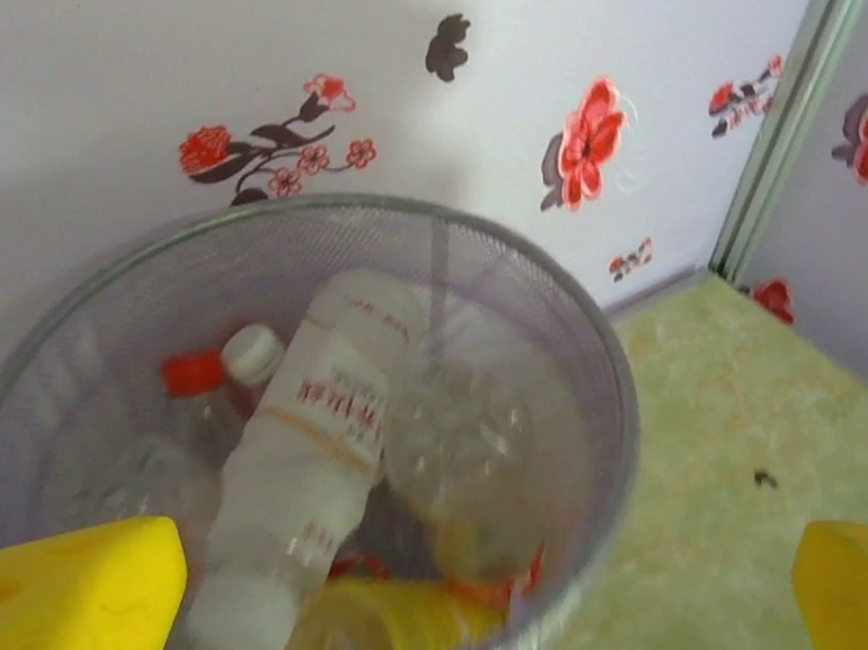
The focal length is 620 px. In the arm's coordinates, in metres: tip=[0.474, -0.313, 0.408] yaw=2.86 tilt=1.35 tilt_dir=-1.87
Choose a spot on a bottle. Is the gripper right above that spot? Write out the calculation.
Bottle: at (297, 476)
Spot straight below the gripper: below the image
Error right in the image ≈ -0.074 m
Error up in the image ≈ 0.102 m
Image right, in the arm's axes = (cos(yaw), sin(yaw)) = (cos(2.86), sin(2.86)) = (-0.961, 0.278)
Image up, in the arm's axes = (-sin(yaw), cos(yaw)) = (-0.278, -0.961)
Move = error right * image right + error up * image up = -0.074 * (-0.961, 0.278) + 0.102 * (-0.278, -0.961) = (0.043, -0.119) m
Target = tip + move = (0.474, -0.313) + (0.043, -0.119) = (0.517, -0.432) m
Length of the move = sqrt(0.043^2 + (-0.119)^2) = 0.127 m
Lined up (within 0.02 m)? 0.127 >= 0.02, so no
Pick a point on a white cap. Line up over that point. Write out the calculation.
White cap: at (251, 354)
Spot straight below the gripper: below the image
Error right in the image ≈ -0.123 m
Error up in the image ≈ 0.192 m
Image right, in the arm's axes = (cos(yaw), sin(yaw)) = (cos(2.86), sin(2.86)) = (-0.961, 0.278)
Image up, in the arm's axes = (-sin(yaw), cos(yaw)) = (-0.278, -0.961)
Move = error right * image right + error up * image up = -0.123 * (-0.961, 0.278) + 0.192 * (-0.278, -0.961) = (0.065, -0.219) m
Target = tip + move = (0.474, -0.313) + (0.065, -0.219) = (0.539, -0.532) m
Length of the move = sqrt(0.065^2 + (-0.219)^2) = 0.228 m
Lined up before moving (within 0.02 m)? 0.228 >= 0.02, so no
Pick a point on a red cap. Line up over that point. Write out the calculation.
Red cap: at (192, 374)
Spot straight below the gripper: below the image
Error right in the image ≈ -0.149 m
Error up in the image ≈ 0.172 m
Image right, in the arm's axes = (cos(yaw), sin(yaw)) = (cos(2.86), sin(2.86)) = (-0.961, 0.278)
Image up, in the arm's axes = (-sin(yaw), cos(yaw)) = (-0.278, -0.961)
Move = error right * image right + error up * image up = -0.149 * (-0.961, 0.278) + 0.172 * (-0.278, -0.961) = (0.095, -0.207) m
Target = tip + move = (0.474, -0.313) + (0.095, -0.207) = (0.569, -0.520) m
Length of the move = sqrt(0.095^2 + (-0.207)^2) = 0.228 m
Lined up before moving (within 0.02 m)? 0.228 >= 0.02, so no
